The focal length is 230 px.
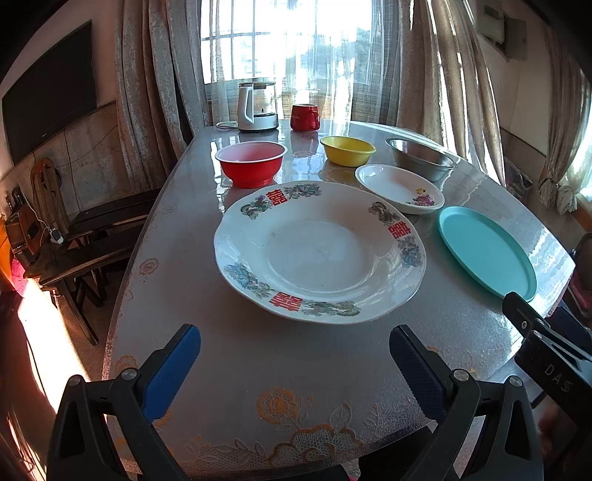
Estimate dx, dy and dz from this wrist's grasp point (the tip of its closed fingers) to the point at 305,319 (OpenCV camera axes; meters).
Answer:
(0.007, 0.003, 0.009)

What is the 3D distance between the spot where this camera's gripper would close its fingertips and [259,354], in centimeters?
5.4

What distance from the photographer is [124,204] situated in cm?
100.1

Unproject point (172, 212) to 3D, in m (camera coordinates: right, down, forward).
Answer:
(-0.178, -0.066, 0.295)

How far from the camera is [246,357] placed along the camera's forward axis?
0.16 m

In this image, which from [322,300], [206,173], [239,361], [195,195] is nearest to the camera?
[239,361]

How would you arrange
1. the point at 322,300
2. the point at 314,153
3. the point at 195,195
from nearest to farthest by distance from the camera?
1. the point at 322,300
2. the point at 195,195
3. the point at 314,153

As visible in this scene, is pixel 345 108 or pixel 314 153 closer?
pixel 314 153

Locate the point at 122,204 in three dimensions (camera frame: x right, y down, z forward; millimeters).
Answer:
(-985, -309, 1005)

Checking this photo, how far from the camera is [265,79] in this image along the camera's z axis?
0.89 metres

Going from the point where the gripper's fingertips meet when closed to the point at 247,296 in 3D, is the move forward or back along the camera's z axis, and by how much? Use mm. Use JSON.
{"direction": "forward", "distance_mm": 20}

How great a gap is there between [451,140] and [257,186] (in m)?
1.18

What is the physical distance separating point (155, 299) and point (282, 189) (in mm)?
190

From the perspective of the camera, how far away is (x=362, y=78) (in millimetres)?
907

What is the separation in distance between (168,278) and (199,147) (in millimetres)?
469

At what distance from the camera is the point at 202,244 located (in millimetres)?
247

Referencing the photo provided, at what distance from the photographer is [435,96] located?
0.77 m

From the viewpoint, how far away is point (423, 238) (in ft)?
0.87

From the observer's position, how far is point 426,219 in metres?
0.30

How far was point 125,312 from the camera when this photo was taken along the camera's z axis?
175 mm

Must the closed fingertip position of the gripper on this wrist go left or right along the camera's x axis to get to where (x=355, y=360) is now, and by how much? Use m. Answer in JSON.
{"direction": "right", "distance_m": 0.046}

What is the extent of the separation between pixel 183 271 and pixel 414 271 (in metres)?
0.22

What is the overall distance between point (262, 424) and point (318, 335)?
0.270ft

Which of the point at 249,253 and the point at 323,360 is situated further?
the point at 249,253

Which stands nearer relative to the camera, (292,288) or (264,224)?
(292,288)

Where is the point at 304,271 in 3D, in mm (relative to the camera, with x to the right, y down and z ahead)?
(10, 12, 210)

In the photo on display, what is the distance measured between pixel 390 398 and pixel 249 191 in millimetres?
319
